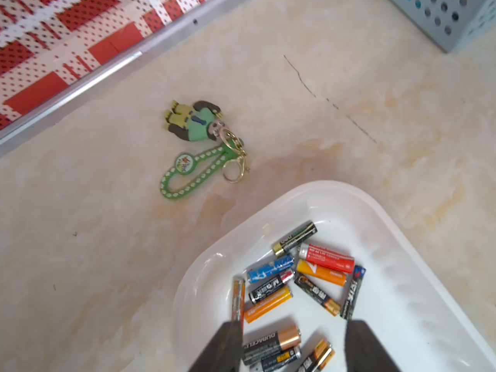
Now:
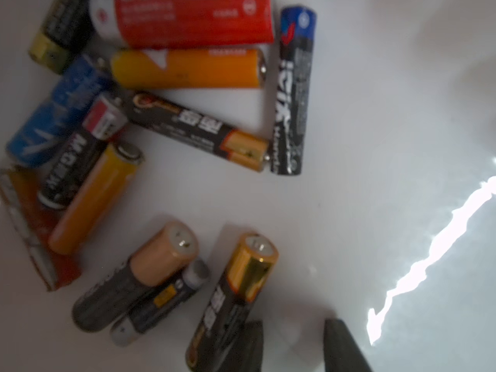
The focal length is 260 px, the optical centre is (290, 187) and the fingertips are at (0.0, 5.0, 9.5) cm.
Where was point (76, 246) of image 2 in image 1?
[256, 322]
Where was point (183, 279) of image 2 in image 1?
[293, 351]
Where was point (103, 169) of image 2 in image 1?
[279, 294]
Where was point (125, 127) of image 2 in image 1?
[292, 283]
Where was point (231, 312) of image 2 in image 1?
[312, 370]
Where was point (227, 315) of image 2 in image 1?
out of view
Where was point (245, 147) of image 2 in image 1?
[333, 306]
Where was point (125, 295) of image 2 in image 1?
[269, 350]
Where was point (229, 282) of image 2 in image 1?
[315, 356]
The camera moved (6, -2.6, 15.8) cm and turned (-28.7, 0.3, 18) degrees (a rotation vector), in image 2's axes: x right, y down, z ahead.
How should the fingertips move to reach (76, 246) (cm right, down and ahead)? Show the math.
Same point in image 1: (256, 322)
Lens distortion: small
With the camera's turn undone = (256, 322) rotated by (28.7, -0.3, -18) degrees = (278, 187)
Disparity in x = 278 - 76 = 202 px
Pixels from centre = 278 - 290 = -12 px
Depth = (focal length * move right - pixels from centre * move ahead) / disparity = (260 * 6 - (-12) * 15.8) / 202 = (1560 - (-189.6)) / 202 = 1749.6 / 202 = 8.7 cm
Right of the camera ~ -7.1 cm
Down from the camera ~ 1.8 cm
From the fingertips = (right, down, depth) - fingertips = (-7.1, 1.8, 8.7) - (0.0, 5.0, 9.5) = (-7.1, -3.2, -0.8) cm
If I closed now, would that point be between the fingertips? no
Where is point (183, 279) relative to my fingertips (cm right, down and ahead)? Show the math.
Same point in image 1: (293, 351)
Lens distortion: small
With the camera's turn undone = (293, 351) rotated by (28.7, -0.3, -18) degrees = (316, 198)
Disparity in x = 316 - 183 = 133 px
Pixels from centre = 316 - 290 = 26 px
Depth = (focal length * move right - pixels from centre * move ahead) / disparity = (260 * 6 - 26 * 15.8) / 133 = (1560 - 410.8) / 133 = 1149.2 / 133 = 8.6 cm
Right of the camera ~ -3.6 cm
Down from the camera ~ 2.9 cm
From the fingertips = (right, down, depth) - fingertips = (-3.6, 2.9, 8.6) - (0.0, 5.0, 9.5) = (-3.6, -2.1, -0.9) cm
If I closed now, would that point be between the fingertips? no
